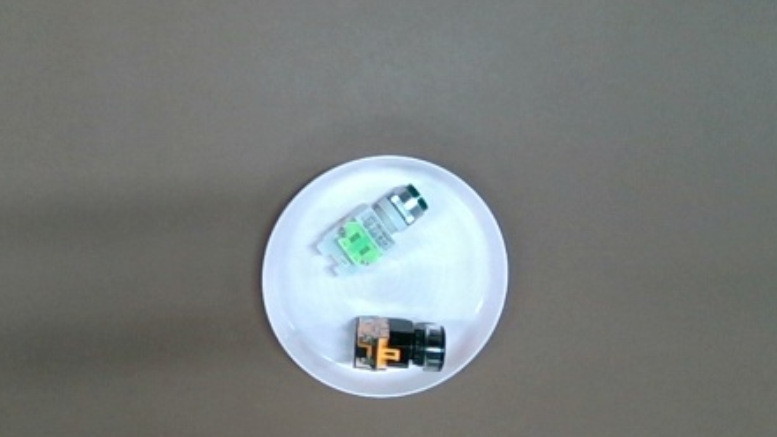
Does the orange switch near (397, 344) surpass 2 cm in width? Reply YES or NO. YES.
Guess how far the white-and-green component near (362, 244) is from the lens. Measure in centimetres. Around 48.9 cm.
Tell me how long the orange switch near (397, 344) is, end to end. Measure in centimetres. Roughly 6.5 cm.
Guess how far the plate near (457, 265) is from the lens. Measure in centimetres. Roughly 52.1 cm.
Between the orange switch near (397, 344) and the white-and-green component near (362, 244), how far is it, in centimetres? Best guess: 7.8 cm.
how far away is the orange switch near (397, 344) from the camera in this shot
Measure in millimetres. Roughly 496 mm from the viewpoint.
